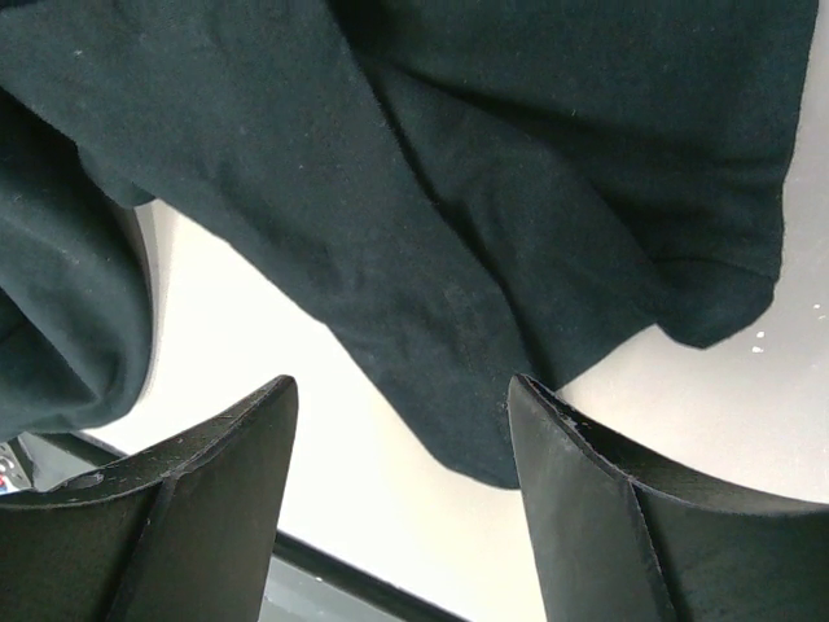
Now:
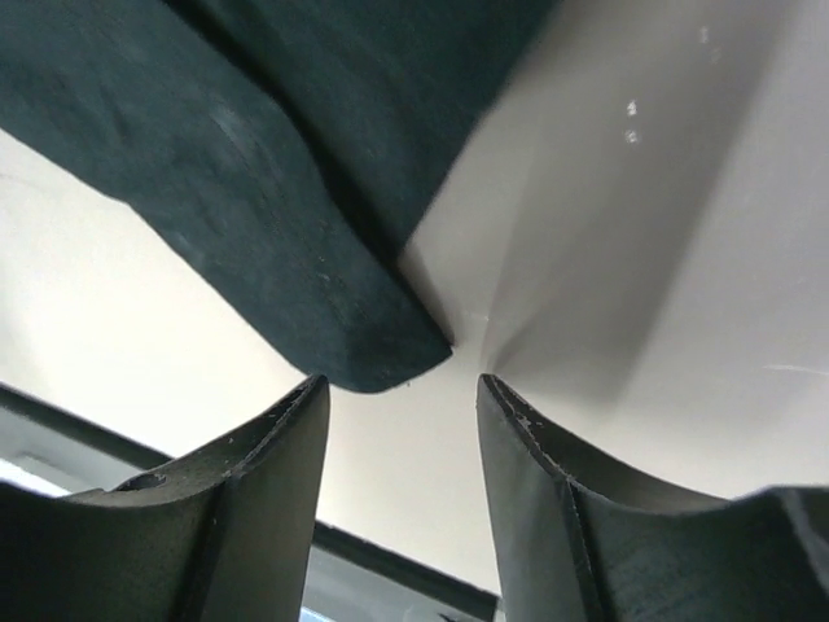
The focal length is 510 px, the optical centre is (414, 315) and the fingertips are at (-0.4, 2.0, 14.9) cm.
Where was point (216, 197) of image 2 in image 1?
[419, 336]
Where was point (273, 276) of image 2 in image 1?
[446, 394]
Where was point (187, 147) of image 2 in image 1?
[408, 301]
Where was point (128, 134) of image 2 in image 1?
[363, 286]
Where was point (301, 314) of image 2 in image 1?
[462, 424]
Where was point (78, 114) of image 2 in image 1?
[326, 269]
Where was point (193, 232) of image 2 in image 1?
[384, 355]
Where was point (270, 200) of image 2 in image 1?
[469, 347]
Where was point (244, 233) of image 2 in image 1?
[431, 363]
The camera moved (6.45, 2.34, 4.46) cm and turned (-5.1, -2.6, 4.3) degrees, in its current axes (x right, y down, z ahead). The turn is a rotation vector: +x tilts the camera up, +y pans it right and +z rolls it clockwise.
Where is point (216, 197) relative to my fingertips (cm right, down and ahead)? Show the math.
In image 1: (419, 336)
Lens distortion: small
With the camera's turn undone = (419, 336) rotated by (5.1, 2.6, -4.3) degrees = (442, 289)
Parallax in x = 442 - 216 = 226 px
Pixels from centre = 442 - 414 = 28 px
Depth = (focal length * move right - pixels from centre * move ahead) / parallax = (510 * 6.45 - 28 * 4.46) / 226 = (3289.5 - 124.88) / 226 = 3164.62 / 226 = 14.0 cm
Right of the camera = (x - centre x) * depth / focal length = (216 - 414) * 14.0 / 510 = -5.4 cm
Down from the camera = (y - centre y) * depth / focal length = (197 - 315) * 14.0 / 510 = -3.2 cm
From the fingertips = (right, down, depth) - fingertips = (-5.4, -3.2, 14.0) - (-0.4, 2.0, 14.9) = (-5.0, -5.2, -0.9) cm
Would closing now pinch that exact spot? no
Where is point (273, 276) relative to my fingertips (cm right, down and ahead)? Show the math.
In image 1: (446, 394)
Lens distortion: small
With the camera's turn undone = (446, 394) rotated by (5.1, 2.6, -4.3) degrees = (473, 345)
Parallax in x = 473 - 273 = 200 px
Pixels from centre = 473 - 414 = 59 px
Depth = (focal length * move right - pixels from centre * move ahead) / parallax = (510 * 6.45 - 59 * 4.46) / 200 = (3289.5 - 263.14) / 200 = 3026.36 / 200 = 15.1 cm
Right of the camera = (x - centre x) * depth / focal length = (273 - 414) * 15.1 / 510 = -4.2 cm
Down from the camera = (y - centre y) * depth / focal length = (276 - 315) * 15.1 / 510 = -1.2 cm
From the fingertips = (right, down, depth) - fingertips = (-4.2, -1.2, 15.1) - (-0.4, 2.0, 14.9) = (-3.8, -3.2, 0.2) cm
Would closing now pinch that exact spot? no
